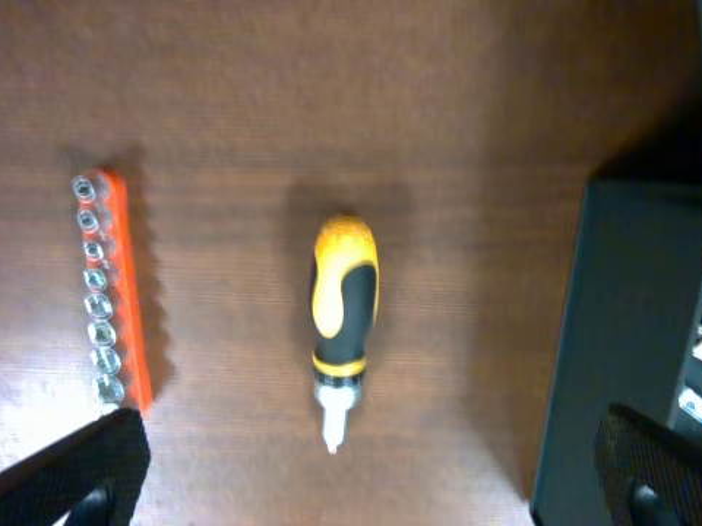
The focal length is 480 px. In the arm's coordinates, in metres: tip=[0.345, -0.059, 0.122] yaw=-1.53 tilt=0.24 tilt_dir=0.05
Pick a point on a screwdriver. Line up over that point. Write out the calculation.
Screwdriver: pixel (345, 272)
Where the gripper would land: (373, 290)
Gap right in the picture ≈ -0.012 m
Gap up in the picture ≈ 0.008 m
Picture right, in the arm's axes = (cos(yaw), sin(yaw)) = (cos(-1.53), sin(-1.53)) = (0.041, -0.999)
Picture up, in the arm's axes = (-sin(yaw), cos(yaw)) = (0.999, 0.041)
Move = gap right * picture right + gap up * picture up = -0.012 * (0.041, -0.999) + 0.008 * (0.999, 0.041) = (0.008, 0.012) m
Goal = tip + move = (0.345, -0.059) + (0.008, 0.012) = (0.353, -0.047) m
Distance to move = sqrt(0.008^2 + 0.012^2) = 0.014 m
Lined up before the move (within 0.02 m)? 0.014 < 0.02, so yes
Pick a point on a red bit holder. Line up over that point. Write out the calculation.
Red bit holder: pixel (98, 184)
Where the gripper would land: (373, 290)
Gap right in the picture ≈ -0.117 m
Gap up in the picture ≈ 0.042 m
Picture right, in the arm's axes = (cos(yaw), sin(yaw)) = (cos(-1.53), sin(-1.53)) = (0.041, -0.999)
Picture up, in the arm's axes = (-sin(yaw), cos(yaw)) = (0.999, 0.041)
Move = gap right * picture right + gap up * picture up = -0.117 * (0.041, -0.999) + 0.042 * (0.999, 0.041) = (0.037, 0.119) m
Goal = tip + move = (0.345, -0.059) + (0.037, 0.119) = (0.382, 0.060) m
Distance to move = sqrt(0.037^2 + 0.119^2) = 0.125 m
Lined up before the move (within 0.02 m)? 0.125 >= 0.02, so no
